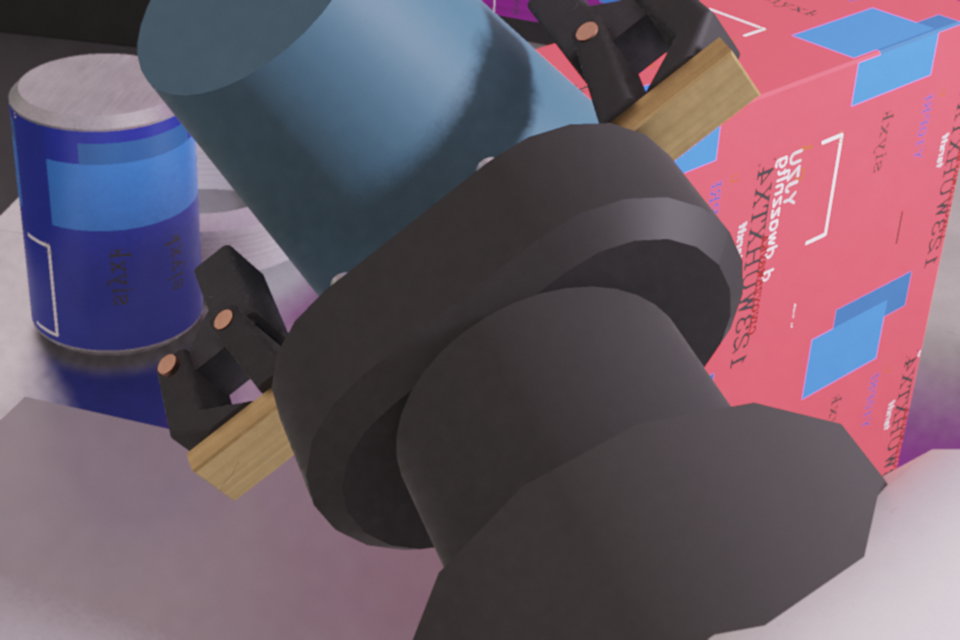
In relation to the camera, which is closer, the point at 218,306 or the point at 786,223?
the point at 218,306

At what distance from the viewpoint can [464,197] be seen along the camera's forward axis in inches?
11.42

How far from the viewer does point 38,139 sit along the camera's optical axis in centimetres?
65.8

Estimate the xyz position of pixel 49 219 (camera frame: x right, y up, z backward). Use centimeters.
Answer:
(-17.4, 4.1, -67.5)

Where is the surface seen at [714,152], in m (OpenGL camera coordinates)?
(0.059, 0.042, -0.422)

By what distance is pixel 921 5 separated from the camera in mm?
493

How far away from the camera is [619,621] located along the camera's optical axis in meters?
0.210

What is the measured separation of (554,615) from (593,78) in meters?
0.131

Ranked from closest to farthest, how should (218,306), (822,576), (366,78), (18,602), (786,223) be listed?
1. (822,576)
2. (366,78)
3. (218,306)
4. (786,223)
5. (18,602)

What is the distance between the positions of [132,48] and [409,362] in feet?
10.787

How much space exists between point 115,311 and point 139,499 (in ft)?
0.342

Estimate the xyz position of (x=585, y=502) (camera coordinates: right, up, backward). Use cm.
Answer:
(1.4, -2.4, -22.3)

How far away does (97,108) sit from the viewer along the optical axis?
2.159 feet

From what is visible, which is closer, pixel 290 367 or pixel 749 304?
pixel 290 367

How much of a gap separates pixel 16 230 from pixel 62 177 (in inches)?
5.94

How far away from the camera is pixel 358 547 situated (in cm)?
60.0

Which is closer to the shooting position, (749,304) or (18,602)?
(749,304)

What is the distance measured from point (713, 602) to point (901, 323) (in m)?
0.345

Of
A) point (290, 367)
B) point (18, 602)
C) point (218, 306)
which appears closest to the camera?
point (290, 367)

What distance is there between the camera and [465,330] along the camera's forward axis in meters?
0.277

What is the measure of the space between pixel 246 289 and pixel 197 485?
30.0cm

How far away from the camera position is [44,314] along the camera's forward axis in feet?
2.308

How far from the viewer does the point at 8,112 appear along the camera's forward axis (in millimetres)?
3132
